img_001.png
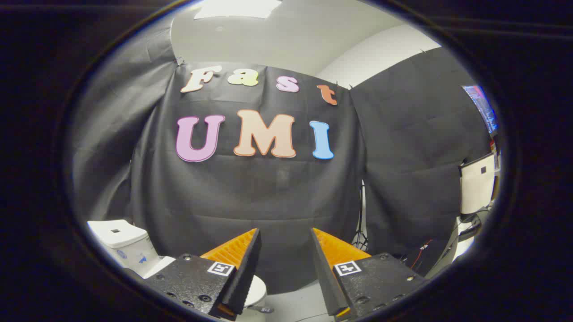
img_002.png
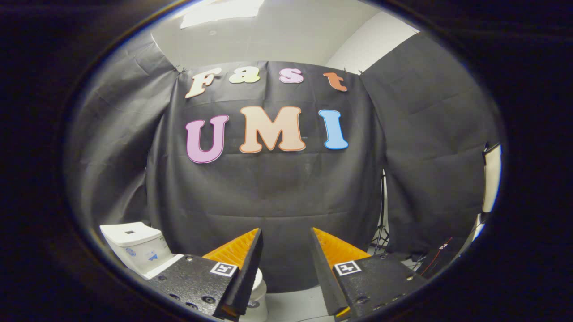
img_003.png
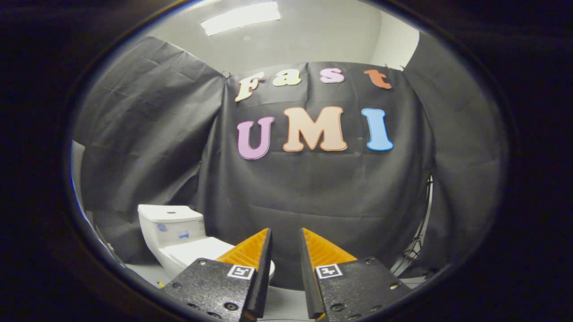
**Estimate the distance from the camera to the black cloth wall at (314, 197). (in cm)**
67.4 centimeters

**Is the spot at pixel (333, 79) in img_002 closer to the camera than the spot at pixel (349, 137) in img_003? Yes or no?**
no

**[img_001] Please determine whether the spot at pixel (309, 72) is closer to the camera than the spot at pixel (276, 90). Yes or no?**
no

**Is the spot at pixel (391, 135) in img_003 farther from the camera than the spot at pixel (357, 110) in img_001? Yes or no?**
no

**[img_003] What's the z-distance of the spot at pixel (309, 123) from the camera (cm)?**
72.8 centimeters

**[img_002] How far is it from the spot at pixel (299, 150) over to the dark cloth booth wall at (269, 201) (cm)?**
31.6 centimeters

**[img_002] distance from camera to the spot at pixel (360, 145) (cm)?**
75.4 centimeters

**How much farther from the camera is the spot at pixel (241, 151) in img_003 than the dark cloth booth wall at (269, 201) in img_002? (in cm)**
20.2 centimeters

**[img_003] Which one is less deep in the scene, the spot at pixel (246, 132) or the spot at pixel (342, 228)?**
the spot at pixel (342, 228)

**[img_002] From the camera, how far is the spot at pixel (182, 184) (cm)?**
59.8 centimeters

